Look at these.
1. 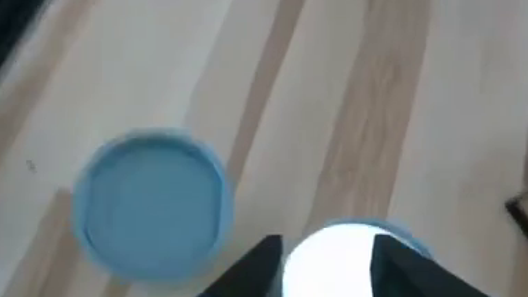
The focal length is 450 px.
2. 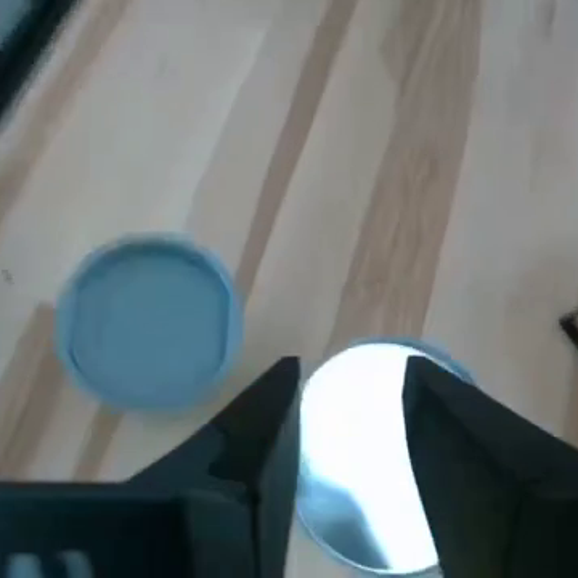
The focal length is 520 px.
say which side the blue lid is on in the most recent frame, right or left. left
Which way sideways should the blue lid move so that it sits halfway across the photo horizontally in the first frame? right
